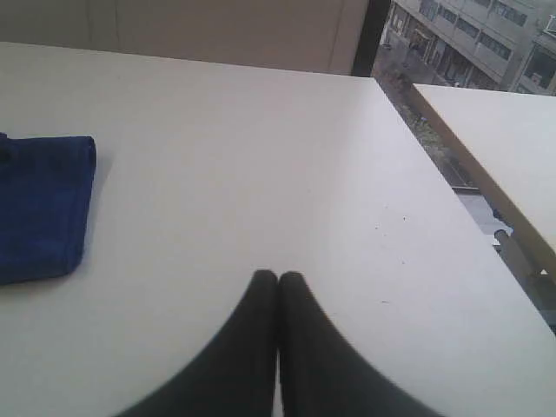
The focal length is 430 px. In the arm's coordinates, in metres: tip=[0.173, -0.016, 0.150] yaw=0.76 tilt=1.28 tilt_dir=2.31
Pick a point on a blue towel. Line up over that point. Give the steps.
Blue towel: pixel (39, 209)
Going straight down, the gripper lands: below the picture
Gap right in the picture: about -0.172 m
Gap up in the picture: about 0.185 m
Picture right, in the arm's axes = (cos(yaw), sin(yaw)) = (cos(0.76), sin(0.76)) = (0.725, 0.689)
Picture up, in the arm's axes = (-sin(yaw), cos(yaw)) = (-0.689, 0.725)
Move = gap right * picture right + gap up * picture up = -0.172 * (0.725, 0.689) + 0.185 * (-0.689, 0.725) = (-0.252, 0.016) m
Target = tip + move = (0.173, -0.016) + (-0.252, 0.016) = (-0.079, 0.000) m
Length of the move = sqrt((-0.252)^2 + 0.016^2) = 0.253 m
Lined up before moving (within 0.02 m)? 0.253 >= 0.02, so no
